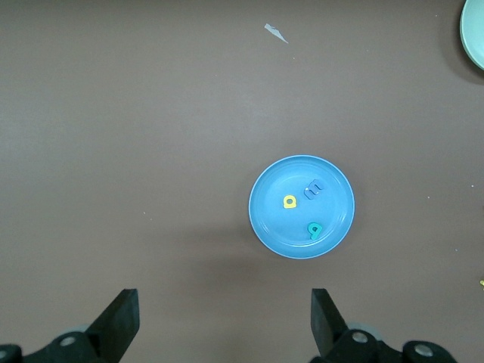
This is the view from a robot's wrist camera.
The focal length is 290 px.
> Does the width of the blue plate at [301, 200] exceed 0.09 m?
Yep
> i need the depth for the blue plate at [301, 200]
Roughly 566 mm
